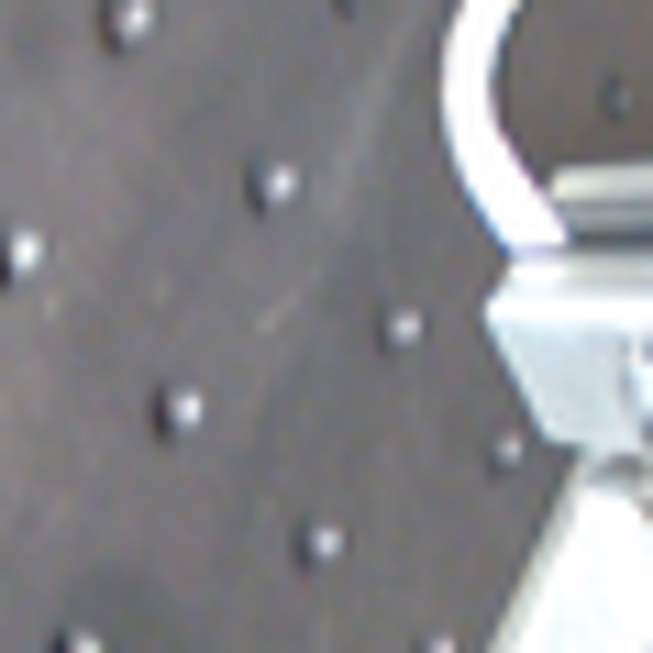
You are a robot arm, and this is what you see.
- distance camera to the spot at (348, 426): 0.152 m
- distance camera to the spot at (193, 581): 0.138 m
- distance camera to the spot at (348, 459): 0.152 m
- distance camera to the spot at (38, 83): 0.125 m
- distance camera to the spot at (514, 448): 0.171 m
